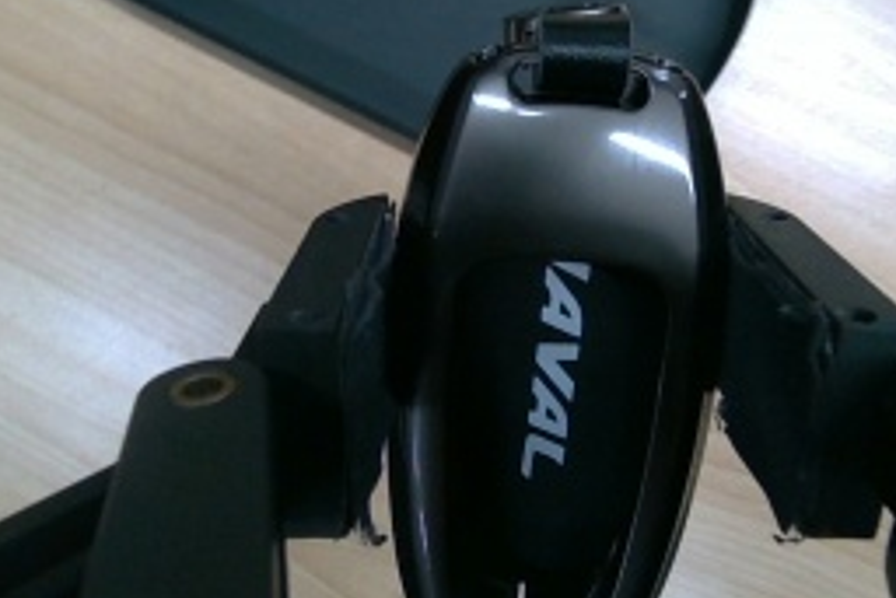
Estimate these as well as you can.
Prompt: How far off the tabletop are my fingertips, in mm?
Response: About 192 mm.

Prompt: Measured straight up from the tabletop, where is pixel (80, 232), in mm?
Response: About 0 mm.

